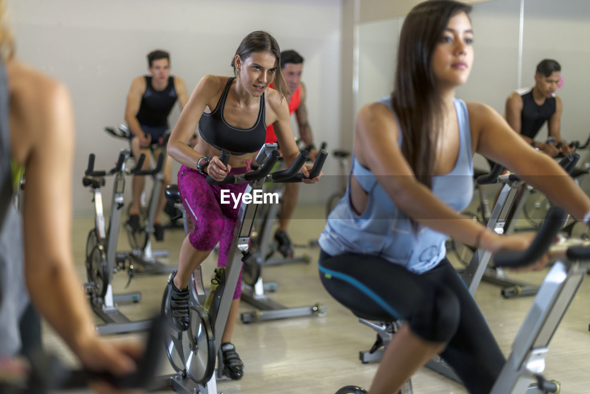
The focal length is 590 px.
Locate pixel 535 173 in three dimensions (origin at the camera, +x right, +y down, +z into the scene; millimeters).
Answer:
(586, -57, 1448)

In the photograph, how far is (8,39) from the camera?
2.89 ft

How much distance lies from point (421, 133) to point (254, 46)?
1134 mm

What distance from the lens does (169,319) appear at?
2566mm

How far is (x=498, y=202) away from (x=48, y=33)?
495 cm

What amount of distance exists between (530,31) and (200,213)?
3.72 meters

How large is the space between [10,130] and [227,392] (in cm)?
193

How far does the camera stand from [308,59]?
24.9 ft

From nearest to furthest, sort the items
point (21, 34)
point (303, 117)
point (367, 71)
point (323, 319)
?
point (323, 319)
point (303, 117)
point (21, 34)
point (367, 71)

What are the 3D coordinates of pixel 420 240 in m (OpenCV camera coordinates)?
(0.30, 0.11, 1.44)

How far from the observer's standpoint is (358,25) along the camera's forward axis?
7.29m

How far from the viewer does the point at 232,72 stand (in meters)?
2.64

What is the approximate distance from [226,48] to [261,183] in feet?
9.93

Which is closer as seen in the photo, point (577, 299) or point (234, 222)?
point (234, 222)

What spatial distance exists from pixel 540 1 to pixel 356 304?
4260 millimetres

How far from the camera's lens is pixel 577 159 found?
2422 mm

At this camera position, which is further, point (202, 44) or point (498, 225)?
point (202, 44)

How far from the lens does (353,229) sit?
1.44 m

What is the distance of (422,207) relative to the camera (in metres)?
1.27

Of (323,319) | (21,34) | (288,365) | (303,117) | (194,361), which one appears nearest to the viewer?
(194,361)

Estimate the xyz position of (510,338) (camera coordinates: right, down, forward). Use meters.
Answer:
(1.15, 0.75, 3.16)

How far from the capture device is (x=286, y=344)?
3.11 m

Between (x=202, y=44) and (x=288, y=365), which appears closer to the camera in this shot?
(x=288, y=365)
